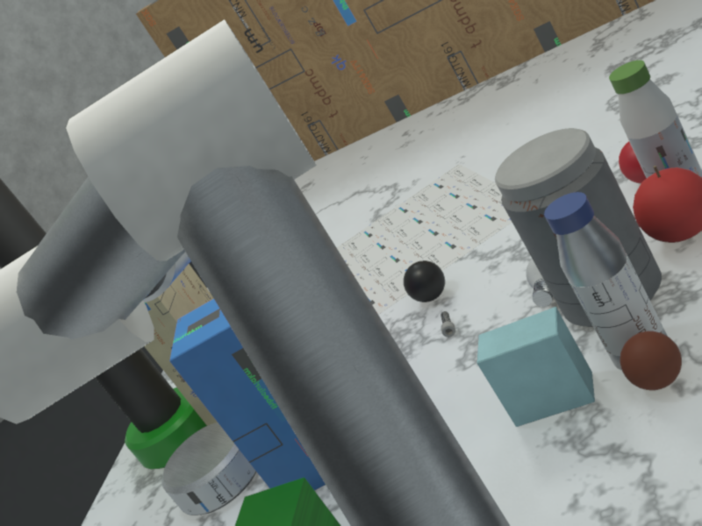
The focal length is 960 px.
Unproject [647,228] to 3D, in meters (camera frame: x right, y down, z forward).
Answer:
(0.236, -0.028, 0.764)

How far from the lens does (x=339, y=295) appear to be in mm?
318

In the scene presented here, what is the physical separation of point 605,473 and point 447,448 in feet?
1.089

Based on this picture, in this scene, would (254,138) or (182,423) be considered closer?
(254,138)

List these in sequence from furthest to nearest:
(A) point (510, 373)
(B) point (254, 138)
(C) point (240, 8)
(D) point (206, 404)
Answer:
(C) point (240, 8)
(D) point (206, 404)
(A) point (510, 373)
(B) point (254, 138)

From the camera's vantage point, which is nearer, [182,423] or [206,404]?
[206,404]

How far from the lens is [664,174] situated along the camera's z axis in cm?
76.0

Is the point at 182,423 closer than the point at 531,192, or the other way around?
the point at 531,192

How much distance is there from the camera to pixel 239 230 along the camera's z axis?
0.316 metres

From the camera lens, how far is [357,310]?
0.320m

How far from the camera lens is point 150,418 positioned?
0.914m

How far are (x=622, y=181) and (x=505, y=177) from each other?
24.5 centimetres

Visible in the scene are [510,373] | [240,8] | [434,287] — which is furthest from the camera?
[240,8]

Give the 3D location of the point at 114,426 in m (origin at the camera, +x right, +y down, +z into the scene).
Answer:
(-0.702, 0.486, 2.850)

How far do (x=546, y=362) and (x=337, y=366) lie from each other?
0.379m

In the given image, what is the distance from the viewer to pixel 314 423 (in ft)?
1.024

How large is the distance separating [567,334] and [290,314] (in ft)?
1.316

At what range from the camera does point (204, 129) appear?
0.314 meters

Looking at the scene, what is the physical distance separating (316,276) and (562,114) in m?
0.854

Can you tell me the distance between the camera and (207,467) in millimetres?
808

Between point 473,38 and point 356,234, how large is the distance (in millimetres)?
365

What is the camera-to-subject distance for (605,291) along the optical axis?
0.645m

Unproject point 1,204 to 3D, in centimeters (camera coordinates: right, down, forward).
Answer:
(-31.1, -5.2, 85.5)
